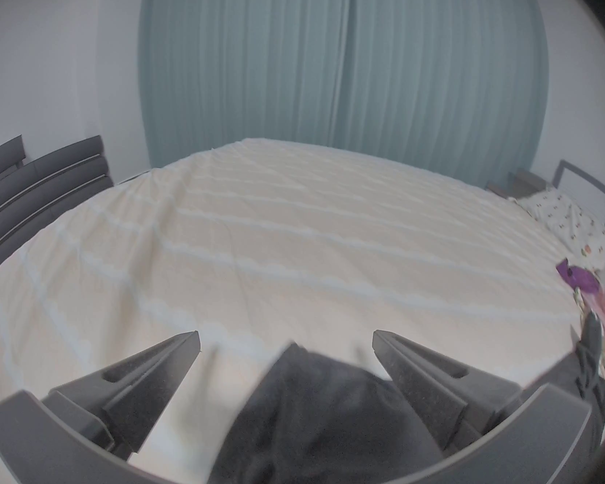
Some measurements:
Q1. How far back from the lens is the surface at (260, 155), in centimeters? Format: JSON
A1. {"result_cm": 58.3}

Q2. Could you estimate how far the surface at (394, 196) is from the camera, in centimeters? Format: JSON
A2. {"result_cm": 40.4}

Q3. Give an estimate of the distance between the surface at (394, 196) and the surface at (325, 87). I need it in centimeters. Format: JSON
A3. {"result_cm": 102.6}

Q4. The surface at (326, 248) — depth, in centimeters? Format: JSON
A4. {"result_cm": 21.9}

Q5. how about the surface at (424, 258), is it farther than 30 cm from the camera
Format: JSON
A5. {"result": false}

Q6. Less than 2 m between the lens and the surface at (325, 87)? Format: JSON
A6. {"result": true}

